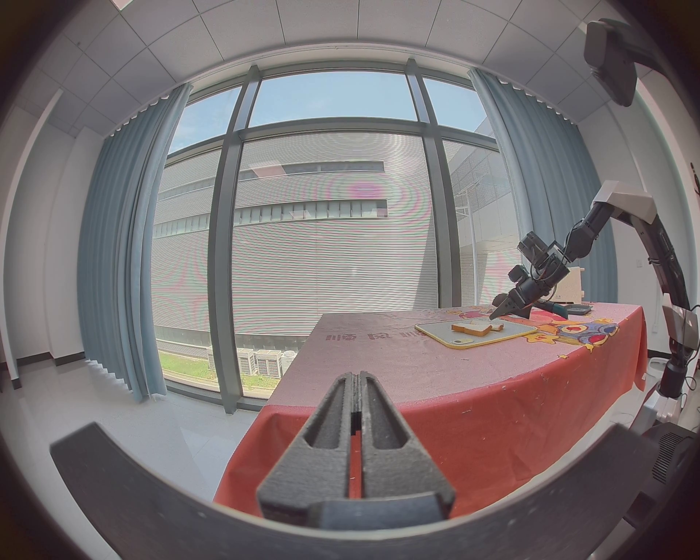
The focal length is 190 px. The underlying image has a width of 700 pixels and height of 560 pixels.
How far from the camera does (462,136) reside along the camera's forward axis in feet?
3.909

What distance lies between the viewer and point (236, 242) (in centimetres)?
121.6

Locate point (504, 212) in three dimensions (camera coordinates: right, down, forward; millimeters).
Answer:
(1229, -527, 1223)

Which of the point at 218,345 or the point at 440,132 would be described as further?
the point at 440,132

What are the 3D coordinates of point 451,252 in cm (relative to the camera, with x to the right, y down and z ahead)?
(60.0, -15.2, 105.0)

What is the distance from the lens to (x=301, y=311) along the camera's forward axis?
122.6 cm

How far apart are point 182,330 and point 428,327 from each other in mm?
1734

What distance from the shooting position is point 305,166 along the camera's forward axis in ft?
4.037

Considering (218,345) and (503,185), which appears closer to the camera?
(218,345)

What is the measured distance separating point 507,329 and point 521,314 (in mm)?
186

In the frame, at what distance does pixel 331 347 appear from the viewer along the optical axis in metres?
0.348

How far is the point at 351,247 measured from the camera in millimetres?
1234

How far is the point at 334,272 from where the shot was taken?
1231 mm

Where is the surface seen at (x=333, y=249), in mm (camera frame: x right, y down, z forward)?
(-120, -188, 1231)

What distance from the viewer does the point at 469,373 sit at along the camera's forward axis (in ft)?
0.679

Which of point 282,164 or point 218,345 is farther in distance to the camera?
point 282,164

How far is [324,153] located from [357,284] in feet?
3.247

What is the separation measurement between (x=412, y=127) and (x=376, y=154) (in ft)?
1.249

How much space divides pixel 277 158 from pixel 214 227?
2.248 ft

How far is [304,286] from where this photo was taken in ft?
4.024

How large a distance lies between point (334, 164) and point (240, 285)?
3.572 feet
